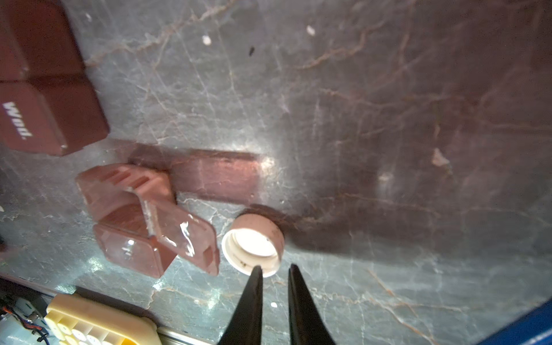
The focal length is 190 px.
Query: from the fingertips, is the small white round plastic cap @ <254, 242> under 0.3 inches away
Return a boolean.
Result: false
